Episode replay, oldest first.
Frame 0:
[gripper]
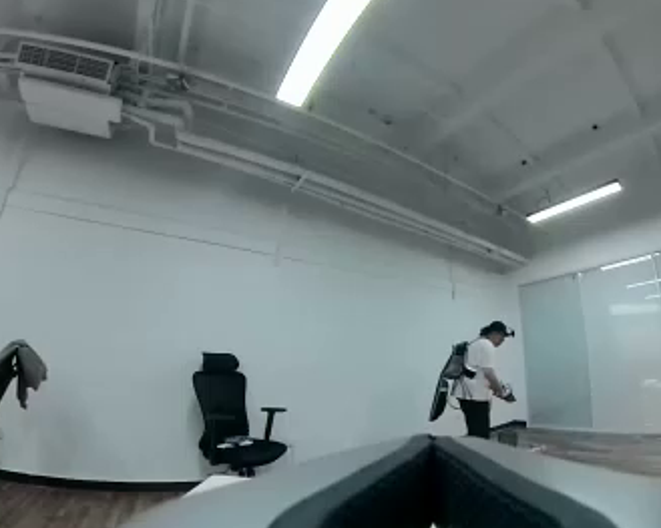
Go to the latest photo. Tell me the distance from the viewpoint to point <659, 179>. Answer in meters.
2.38 m

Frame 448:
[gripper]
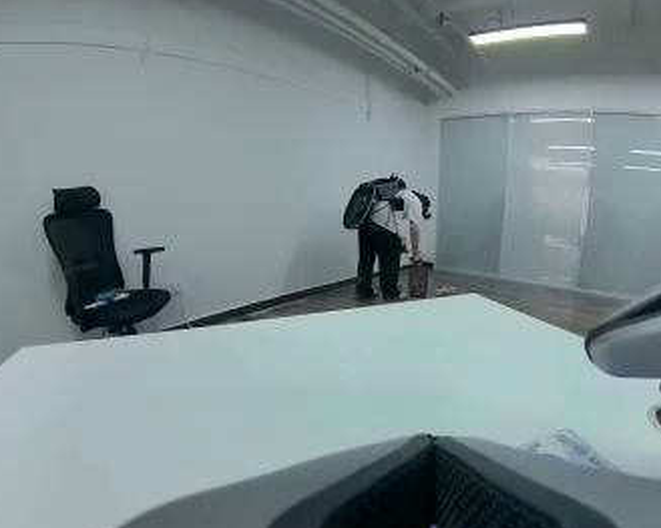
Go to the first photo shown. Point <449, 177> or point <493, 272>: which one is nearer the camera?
Point <449, 177>

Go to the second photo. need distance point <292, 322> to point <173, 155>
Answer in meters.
2.20 m

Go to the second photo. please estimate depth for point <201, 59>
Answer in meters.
2.19 m

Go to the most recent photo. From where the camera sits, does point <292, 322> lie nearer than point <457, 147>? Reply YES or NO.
YES

